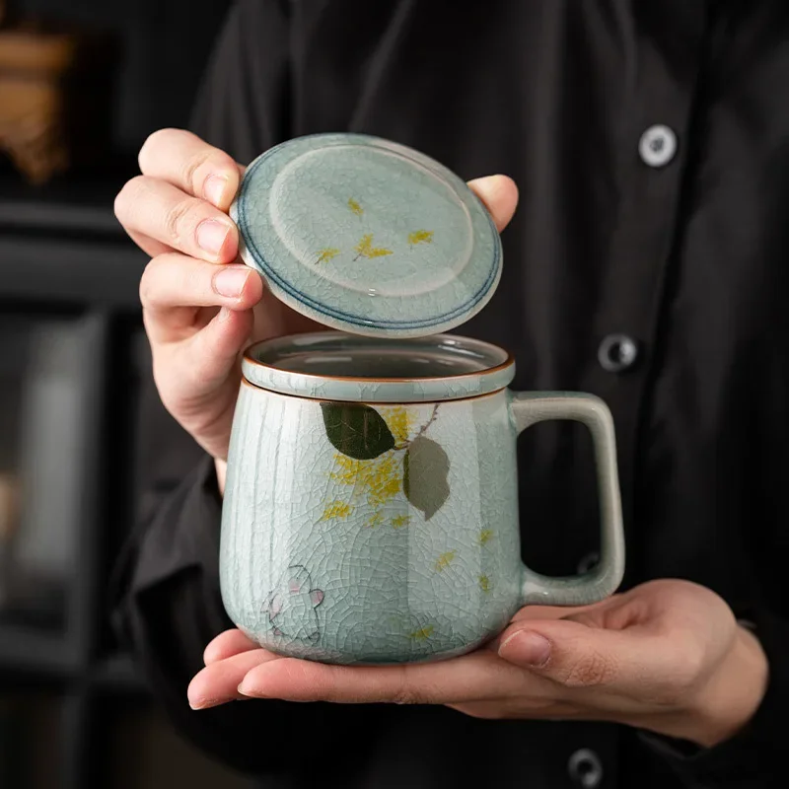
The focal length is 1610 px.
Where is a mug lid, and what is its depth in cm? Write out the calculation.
Pixel: (368, 236)
Edges: (240, 190), (498, 281)
Apparent size = sqrt((498 - 240)^2 + (281 - 190)^2) = 274 px
Physical size ≈ 8.2 cm
Depth = focal length * physical size / apparent size = 1610 * 8.2 / 274 = 48.2 cm
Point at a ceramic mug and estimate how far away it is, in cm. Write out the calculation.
Pixel: (392, 497)
Edges: (223, 506), (616, 488)
Apparent size = sqrt((616 - 223)^2 + (506 - 488)^2) = 393 px
Physical size ≈ 11.8 cm
Depth = focal length * physical size / apparent size = 1610 * 11.8 / 393 = 48.3 cm
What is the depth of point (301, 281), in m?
0.464
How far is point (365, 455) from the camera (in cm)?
47.3
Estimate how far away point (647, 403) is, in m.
0.634
